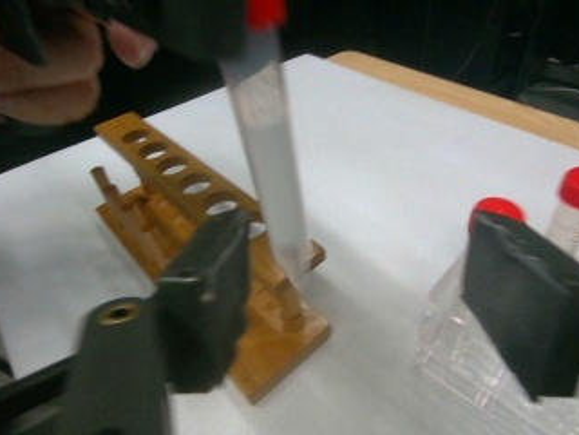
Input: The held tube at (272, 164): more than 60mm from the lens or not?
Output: yes
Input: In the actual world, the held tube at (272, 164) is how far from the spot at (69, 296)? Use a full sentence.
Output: The held tube at (272, 164) and the spot at (69, 296) are 268mm apart.
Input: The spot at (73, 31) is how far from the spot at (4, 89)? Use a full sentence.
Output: Going straight from the spot at (4, 89) to the spot at (73, 31) covers 34mm.
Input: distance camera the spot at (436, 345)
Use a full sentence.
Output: Along the camera's viewing axis, the spot at (436, 345) is 242mm out.
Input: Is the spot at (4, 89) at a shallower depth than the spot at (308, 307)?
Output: yes
